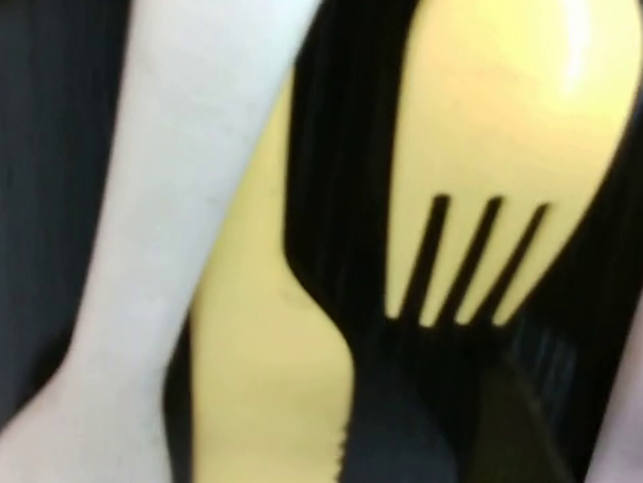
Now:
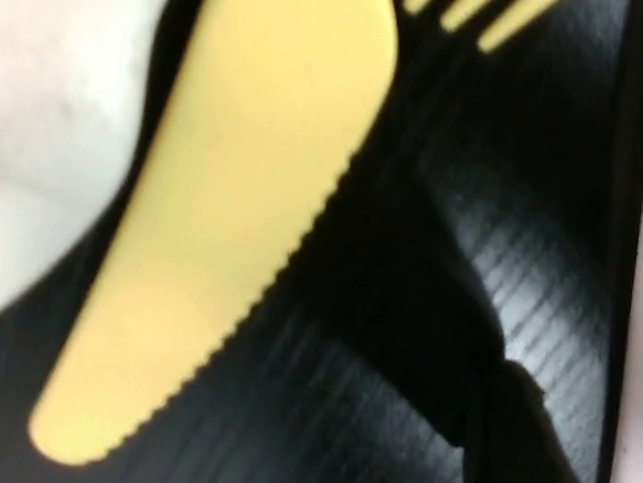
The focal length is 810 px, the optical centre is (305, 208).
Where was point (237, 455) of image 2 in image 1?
out of view
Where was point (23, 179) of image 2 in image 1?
out of view
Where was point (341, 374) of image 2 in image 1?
out of view
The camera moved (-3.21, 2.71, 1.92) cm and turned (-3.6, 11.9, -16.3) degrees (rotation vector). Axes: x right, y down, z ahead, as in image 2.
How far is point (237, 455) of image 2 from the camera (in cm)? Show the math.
Same point in image 1: out of view, so can't triangulate
Depth by eye ≈ 11.6 cm
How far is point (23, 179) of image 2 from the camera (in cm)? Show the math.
Same point in image 1: out of view, so can't triangulate
Depth by eye ≈ 8.2 cm
